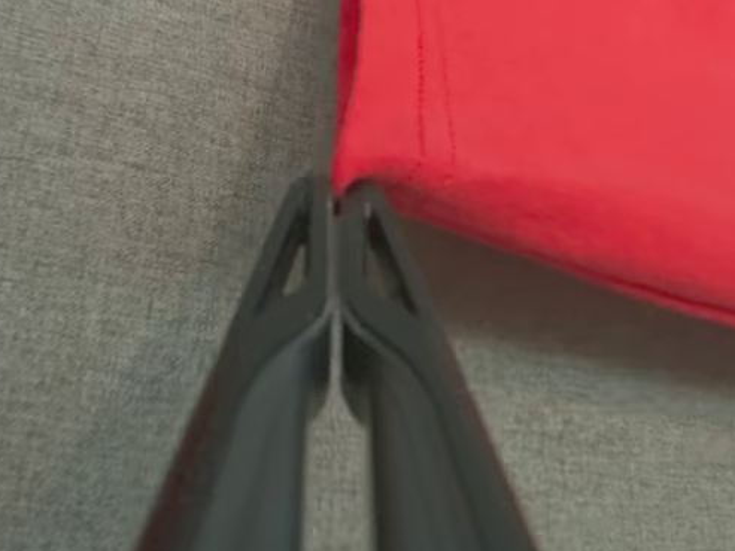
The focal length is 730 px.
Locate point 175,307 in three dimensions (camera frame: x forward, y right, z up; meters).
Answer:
(0.132, -0.035, -0.006)

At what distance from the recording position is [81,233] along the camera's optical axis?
0.418 feet

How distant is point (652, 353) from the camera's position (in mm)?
185

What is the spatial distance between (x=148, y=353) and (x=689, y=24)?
0.611 feet

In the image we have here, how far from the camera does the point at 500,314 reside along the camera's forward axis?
16.6 cm

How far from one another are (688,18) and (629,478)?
0.450 ft

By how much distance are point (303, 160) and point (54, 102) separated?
2.02 inches

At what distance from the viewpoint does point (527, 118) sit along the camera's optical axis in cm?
16.2

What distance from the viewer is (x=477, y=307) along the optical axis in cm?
16.4

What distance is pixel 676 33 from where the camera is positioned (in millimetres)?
212

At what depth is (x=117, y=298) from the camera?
5.04 inches

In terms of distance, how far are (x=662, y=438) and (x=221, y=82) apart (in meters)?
0.129

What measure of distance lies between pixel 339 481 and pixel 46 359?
57mm

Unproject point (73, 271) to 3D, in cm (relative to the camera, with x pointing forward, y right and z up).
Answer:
(12.5, -5.2, 0.1)

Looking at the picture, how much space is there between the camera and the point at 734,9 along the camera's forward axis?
232 mm

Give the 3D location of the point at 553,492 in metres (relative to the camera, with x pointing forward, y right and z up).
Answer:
(0.161, 0.038, -0.044)

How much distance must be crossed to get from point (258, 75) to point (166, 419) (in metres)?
0.074

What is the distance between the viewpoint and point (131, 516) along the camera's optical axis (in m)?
0.123
